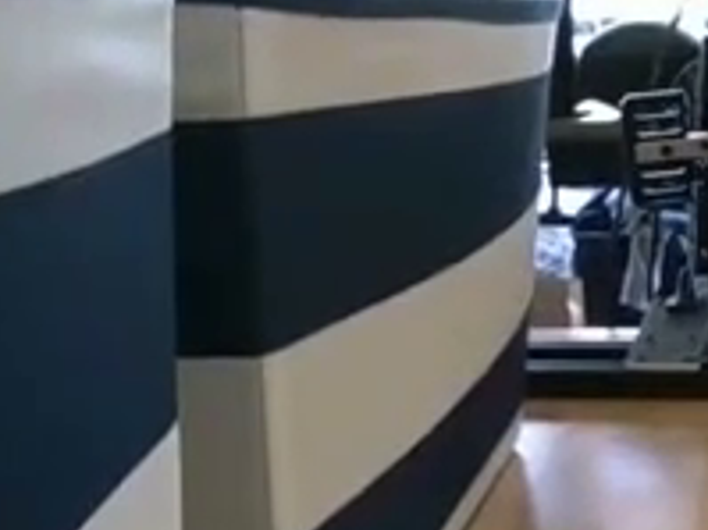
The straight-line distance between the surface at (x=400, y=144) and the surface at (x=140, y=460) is one hundred sixty-seven millimetres.
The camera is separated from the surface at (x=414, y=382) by four hundred thirty-seven millimetres.
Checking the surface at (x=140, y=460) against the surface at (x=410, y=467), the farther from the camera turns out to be the surface at (x=410, y=467).
